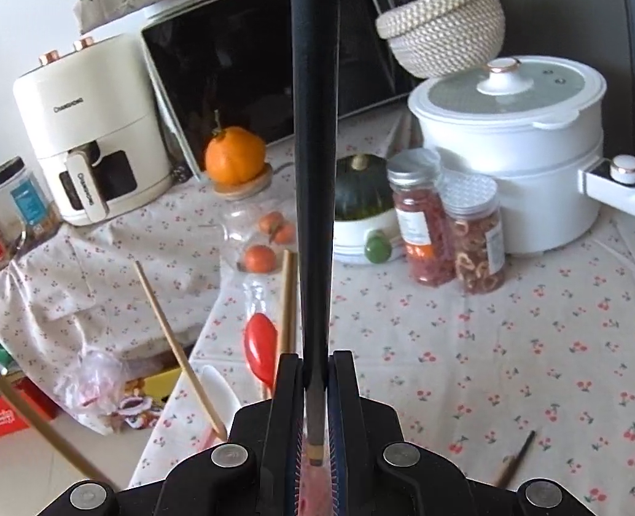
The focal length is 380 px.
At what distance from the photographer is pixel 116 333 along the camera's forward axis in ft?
2.50

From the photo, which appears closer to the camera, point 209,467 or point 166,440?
point 209,467

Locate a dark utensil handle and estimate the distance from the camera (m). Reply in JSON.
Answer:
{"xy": [314, 74], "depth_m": 0.062}

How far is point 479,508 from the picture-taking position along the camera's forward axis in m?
0.07

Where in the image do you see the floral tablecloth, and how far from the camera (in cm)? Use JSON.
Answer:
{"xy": [561, 381], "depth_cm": 35.7}

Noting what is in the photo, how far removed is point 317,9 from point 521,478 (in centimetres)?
35.9

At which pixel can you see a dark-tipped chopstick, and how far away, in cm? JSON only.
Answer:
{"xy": [516, 459], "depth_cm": 31.5}

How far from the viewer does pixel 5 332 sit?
0.72 metres

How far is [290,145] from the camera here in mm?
705

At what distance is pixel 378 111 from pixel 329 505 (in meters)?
0.63

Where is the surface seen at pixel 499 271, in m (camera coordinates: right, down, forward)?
(0.200, 0.016, 0.470)

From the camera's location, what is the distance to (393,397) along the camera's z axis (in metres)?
0.41

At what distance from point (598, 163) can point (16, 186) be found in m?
0.88

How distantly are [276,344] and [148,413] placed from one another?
688 millimetres

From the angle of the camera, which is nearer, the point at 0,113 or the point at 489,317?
the point at 489,317

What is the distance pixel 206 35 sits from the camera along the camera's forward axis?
1.893ft

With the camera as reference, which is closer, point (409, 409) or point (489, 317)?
point (409, 409)

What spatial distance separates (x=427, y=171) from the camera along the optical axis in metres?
0.44

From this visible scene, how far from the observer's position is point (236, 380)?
18.93 inches

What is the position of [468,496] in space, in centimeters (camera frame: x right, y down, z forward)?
(2.5, 4.0, 6.6)

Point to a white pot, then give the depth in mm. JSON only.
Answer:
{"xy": [513, 154], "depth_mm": 411}

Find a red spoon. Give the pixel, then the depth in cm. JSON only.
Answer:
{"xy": [261, 341], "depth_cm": 28.3}
